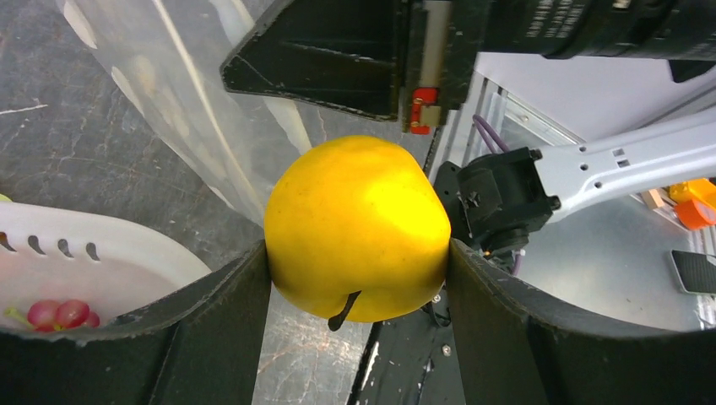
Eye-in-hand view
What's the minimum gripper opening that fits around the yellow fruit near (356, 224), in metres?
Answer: 0.07m.
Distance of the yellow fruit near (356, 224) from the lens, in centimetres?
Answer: 12cm.
